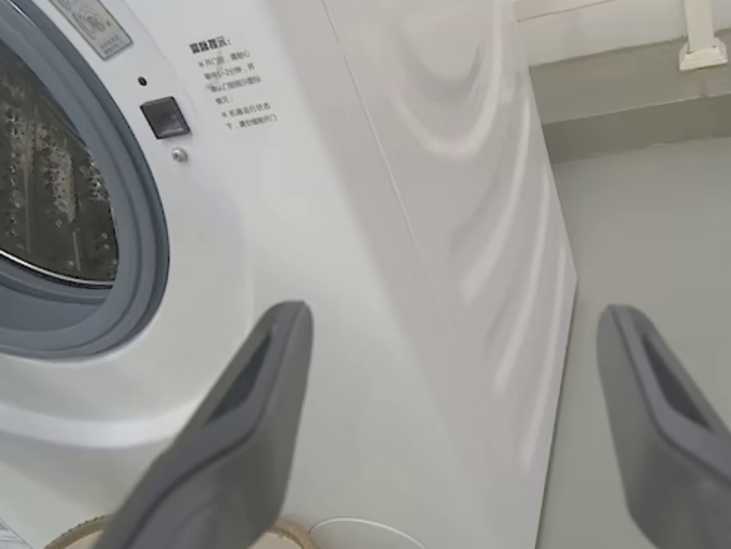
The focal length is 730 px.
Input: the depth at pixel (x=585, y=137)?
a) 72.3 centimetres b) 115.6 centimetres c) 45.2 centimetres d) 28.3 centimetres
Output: b
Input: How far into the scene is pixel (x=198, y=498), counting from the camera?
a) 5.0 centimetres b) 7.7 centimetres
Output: b
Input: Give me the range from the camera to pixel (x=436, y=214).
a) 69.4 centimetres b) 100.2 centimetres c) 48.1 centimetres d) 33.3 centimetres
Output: c
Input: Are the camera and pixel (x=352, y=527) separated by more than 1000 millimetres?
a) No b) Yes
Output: a
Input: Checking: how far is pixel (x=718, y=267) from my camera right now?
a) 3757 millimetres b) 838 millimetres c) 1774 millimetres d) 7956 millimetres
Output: b
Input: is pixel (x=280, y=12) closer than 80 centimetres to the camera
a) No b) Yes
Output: b
